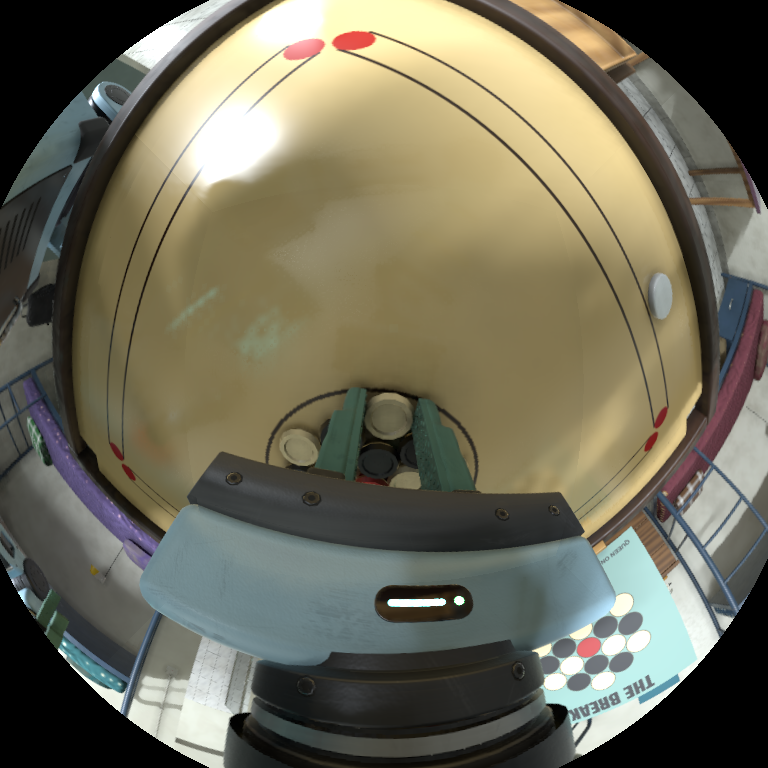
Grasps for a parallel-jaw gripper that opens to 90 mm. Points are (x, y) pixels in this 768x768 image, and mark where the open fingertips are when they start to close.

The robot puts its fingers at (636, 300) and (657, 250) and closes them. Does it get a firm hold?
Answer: No

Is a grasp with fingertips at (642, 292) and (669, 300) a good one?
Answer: Yes

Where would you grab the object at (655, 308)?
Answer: [[653, 329], [658, 260]]

